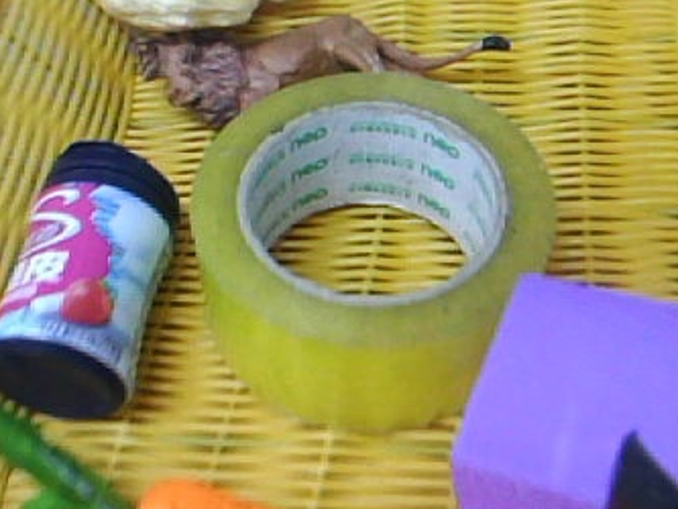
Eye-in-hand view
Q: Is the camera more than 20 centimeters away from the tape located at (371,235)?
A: yep
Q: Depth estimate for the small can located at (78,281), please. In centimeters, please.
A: I'd say 29.6 centimeters.
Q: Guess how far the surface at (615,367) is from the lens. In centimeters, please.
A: 25.0 centimeters from the camera.
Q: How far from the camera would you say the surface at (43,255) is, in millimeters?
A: I'd estimate 302 millimeters.
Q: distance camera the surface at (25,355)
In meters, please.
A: Its depth is about 0.285 meters.
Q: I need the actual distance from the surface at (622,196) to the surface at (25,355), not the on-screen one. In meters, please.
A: ~0.214 meters
